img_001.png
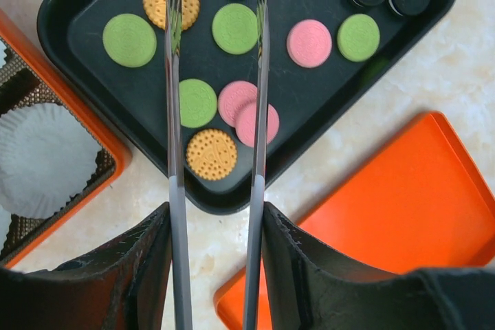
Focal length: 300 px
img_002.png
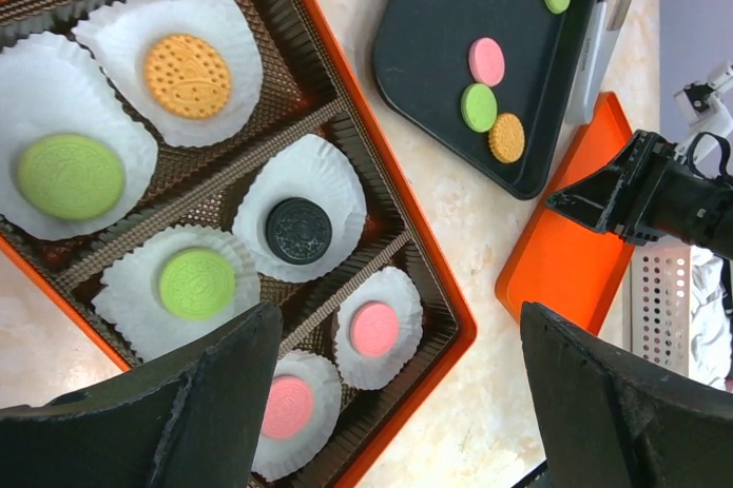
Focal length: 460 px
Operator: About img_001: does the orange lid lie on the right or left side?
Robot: right
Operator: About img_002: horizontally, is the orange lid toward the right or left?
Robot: right
